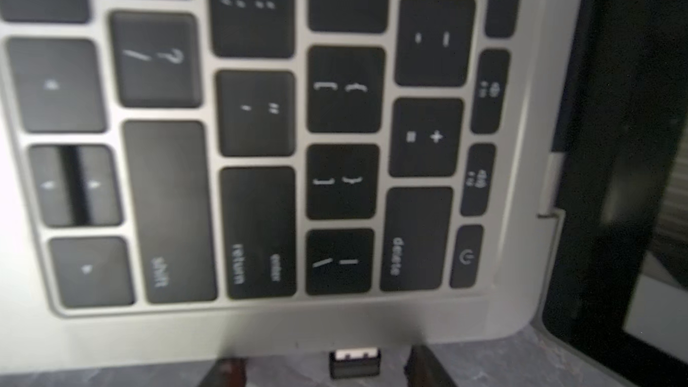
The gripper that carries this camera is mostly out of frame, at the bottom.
* **finger-to-wireless mouse receiver at (x=354, y=362) gap:** 0.8 cm
